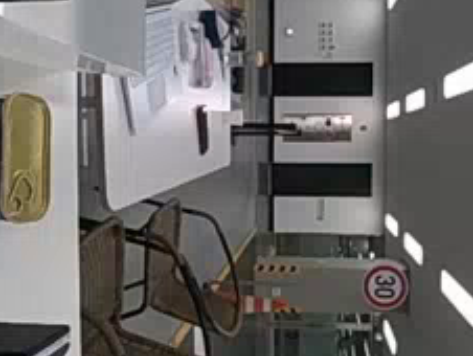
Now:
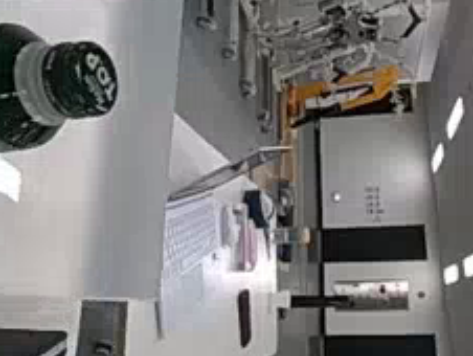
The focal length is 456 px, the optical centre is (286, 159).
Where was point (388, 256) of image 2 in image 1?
[336, 92]
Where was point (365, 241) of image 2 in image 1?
[315, 77]
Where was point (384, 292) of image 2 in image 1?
[329, 124]
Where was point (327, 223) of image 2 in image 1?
[278, 57]
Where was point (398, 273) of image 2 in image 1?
[344, 108]
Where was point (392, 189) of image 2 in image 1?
[345, 25]
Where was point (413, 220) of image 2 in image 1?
[363, 58]
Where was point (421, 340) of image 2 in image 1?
[360, 167]
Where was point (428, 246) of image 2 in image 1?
[374, 83]
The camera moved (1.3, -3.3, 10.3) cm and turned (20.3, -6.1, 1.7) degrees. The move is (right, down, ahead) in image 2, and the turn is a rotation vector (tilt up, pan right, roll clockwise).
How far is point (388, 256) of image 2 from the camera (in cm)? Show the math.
Match in image 1: (336, 92)
Lens distortion: small
Corrected for the turn = (336, 92) rotated by (-20.3, 6.1, -1.7) degrees = (388, 254)
Disparity in y = 254 - 256 = -2 px, too small to triangulate
Depth ~ 764.7 cm
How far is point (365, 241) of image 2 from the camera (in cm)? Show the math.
Match in image 1: (315, 77)
Lens distortion: small
Corrected for the turn = (315, 77) rotated by (-20.3, 6.1, -1.7) degrees = (365, 239)
Disparity in y = 239 - 241 = -2 px, too small to triangulate
Depth ~ 773.2 cm
